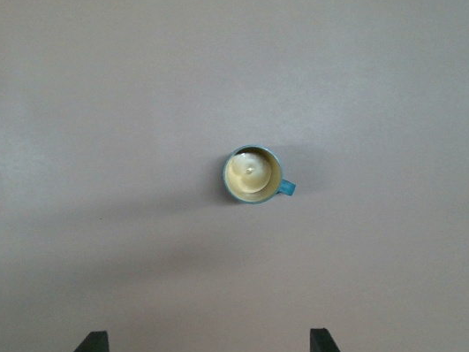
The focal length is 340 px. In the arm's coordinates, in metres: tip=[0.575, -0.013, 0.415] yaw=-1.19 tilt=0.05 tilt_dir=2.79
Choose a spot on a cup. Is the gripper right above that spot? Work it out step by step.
Cup: pixel (253, 179)
Spot straight below the gripper: (232, 208)
Error right in the picture ≈ 0.036 m
Error up in the picture ≈ 0.047 m
Picture right, in the arm's axes = (cos(yaw), sin(yaw)) = (cos(-1.19), sin(-1.19)) = (0.372, -0.928)
Picture up, in the arm's axes = (-sin(yaw), cos(yaw)) = (0.928, 0.372)
Move = error right × picture right + error up × picture up = 0.036 × (0.372, -0.928) + 0.047 × (0.928, 0.372) = (0.057, -0.016) m
Goal = tip + move = (0.575, -0.013) + (0.057, -0.016) = (0.632, -0.029) m
Length of the move = √(0.057² + (-0.016)²) = 0.059 m
Lined up (within 0.02 m)? 0.059 ≥ 0.02, so no
